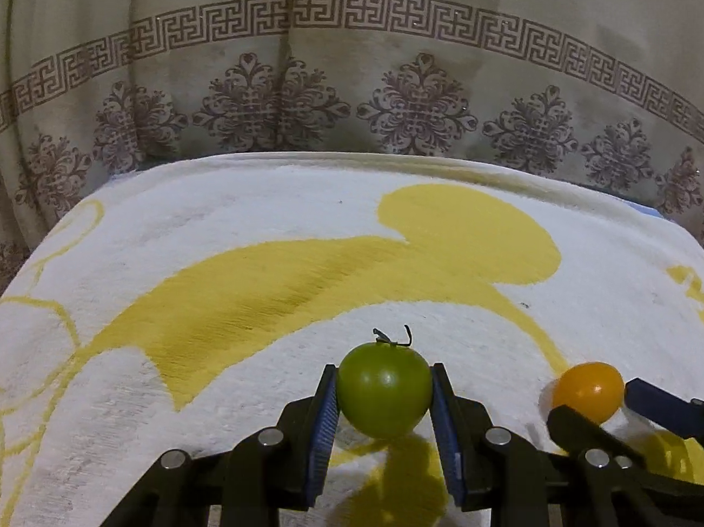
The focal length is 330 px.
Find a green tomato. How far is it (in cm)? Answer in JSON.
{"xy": [383, 379], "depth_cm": 10.4}
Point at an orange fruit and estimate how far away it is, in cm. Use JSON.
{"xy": [593, 386], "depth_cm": 13.4}
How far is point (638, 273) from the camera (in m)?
0.237
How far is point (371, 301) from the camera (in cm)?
19.1
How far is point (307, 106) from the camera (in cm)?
32.1
